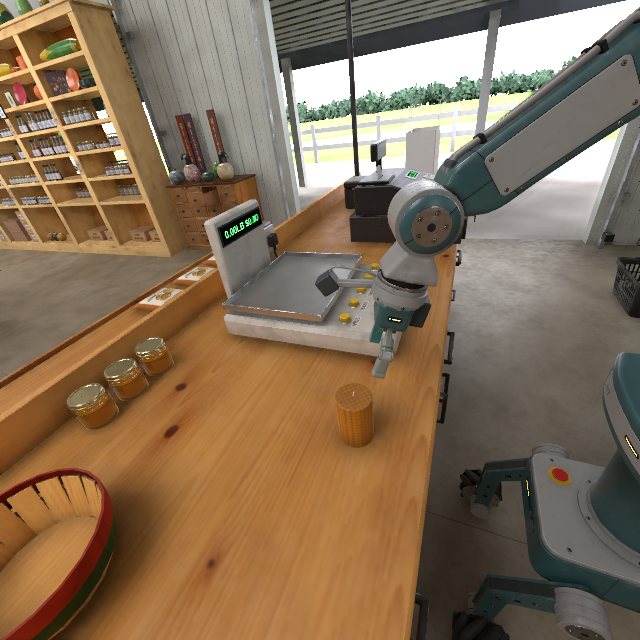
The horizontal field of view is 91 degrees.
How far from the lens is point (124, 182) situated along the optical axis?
418.2 cm

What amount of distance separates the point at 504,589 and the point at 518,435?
79.9 centimetres

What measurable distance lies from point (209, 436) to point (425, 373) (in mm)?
400

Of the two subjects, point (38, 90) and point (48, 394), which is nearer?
point (48, 394)

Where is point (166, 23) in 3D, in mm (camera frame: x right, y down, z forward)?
(-1549, -2993, 3182)

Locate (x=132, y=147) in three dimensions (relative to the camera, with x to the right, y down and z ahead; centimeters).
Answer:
(-203.5, -187.2, 342.1)

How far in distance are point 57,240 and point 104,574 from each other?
6129 millimetres

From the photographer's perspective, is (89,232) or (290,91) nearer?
(89,232)

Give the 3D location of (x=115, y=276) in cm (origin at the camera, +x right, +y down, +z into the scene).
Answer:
(-238.6, -50.8, 367.8)

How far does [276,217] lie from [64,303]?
2.446 m

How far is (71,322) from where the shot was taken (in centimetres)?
283.5

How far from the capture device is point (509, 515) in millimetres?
1138

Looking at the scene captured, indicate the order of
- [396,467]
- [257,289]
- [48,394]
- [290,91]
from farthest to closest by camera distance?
[290,91], [257,289], [48,394], [396,467]

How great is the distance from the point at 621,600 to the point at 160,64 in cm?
495.9

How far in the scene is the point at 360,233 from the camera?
3.859 feet

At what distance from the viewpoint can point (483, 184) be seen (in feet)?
1.006

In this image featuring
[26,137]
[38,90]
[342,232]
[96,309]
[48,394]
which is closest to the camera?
[48,394]

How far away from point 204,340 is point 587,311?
2.411 meters

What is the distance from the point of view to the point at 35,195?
481.3 cm

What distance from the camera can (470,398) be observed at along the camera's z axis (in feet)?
5.228

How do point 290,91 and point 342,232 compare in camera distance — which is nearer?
point 342,232

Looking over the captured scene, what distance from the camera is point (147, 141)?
11.720 feet

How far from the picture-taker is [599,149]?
644.9cm
